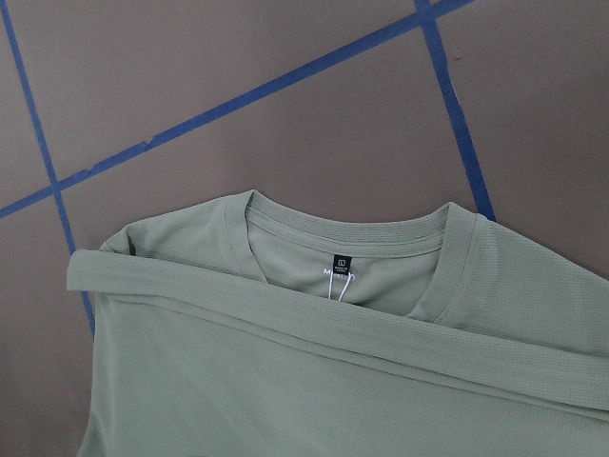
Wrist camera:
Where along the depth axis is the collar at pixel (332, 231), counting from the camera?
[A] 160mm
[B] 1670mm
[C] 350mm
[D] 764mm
C
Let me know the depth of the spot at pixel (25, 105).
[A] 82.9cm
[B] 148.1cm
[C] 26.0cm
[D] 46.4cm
D
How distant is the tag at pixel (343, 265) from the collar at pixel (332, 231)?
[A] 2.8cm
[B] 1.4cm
A
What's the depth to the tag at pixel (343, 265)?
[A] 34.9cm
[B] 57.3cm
A
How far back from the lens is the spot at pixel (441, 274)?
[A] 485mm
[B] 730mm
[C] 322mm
C
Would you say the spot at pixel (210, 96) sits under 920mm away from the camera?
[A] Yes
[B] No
A
